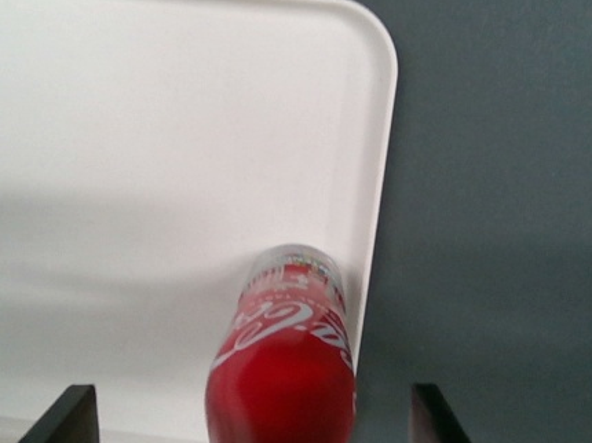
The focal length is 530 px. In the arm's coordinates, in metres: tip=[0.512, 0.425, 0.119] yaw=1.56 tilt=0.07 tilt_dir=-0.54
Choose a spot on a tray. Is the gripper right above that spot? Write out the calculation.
Tray: at (84, 157)
Going straight down, the gripper lands at: (248, 394)
Error right in the image ≈ -0.099 m
Error up in the image ≈ 0.059 m
Image right, in the arm's axes = (cos(yaw), sin(yaw)) = (cos(1.56), sin(1.56)) = (0.011, 1.000)
Image up, in the arm's axes = (-sin(yaw), cos(yaw)) = (-1.000, 0.011)
Move = error right × image right + error up × image up = -0.099 × (0.011, 1.000) + 0.059 × (-1.000, 0.011) = (-0.060, -0.098) m
Goal = tip + move = (0.512, 0.425) + (-0.060, -0.098) = (0.452, 0.327) m
Distance to move = √((-0.060)² + (-0.098)²) = 0.115 m
Lined up (within 0.02 m)? 0.115 ≥ 0.02, so no
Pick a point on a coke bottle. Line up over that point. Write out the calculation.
Coke bottle: at (284, 410)
Going straight down, the gripper lands at: (248, 394)
Error right in the image ≈ 0.011 m
Error up in the image ≈ -0.002 m
Image right, in the arm's axes = (cos(yaw), sin(yaw)) = (cos(1.56), sin(1.56)) = (0.011, 1.000)
Image up, in the arm's axes = (-sin(yaw), cos(yaw)) = (-1.000, 0.011)
Move = error right × image right + error up × image up = 0.011 × (0.011, 1.000) + (-0.002) × (-1.000, 0.011) = (0.002, 0.011) m
Goal = tip + move = (0.512, 0.425) + (0.002, 0.011) = (0.514, 0.436) m
Distance to move = √(0.002² + 0.011²) = 0.011 m
Already lined up (within 0.02 m)? 0.011 < 0.02, so yes
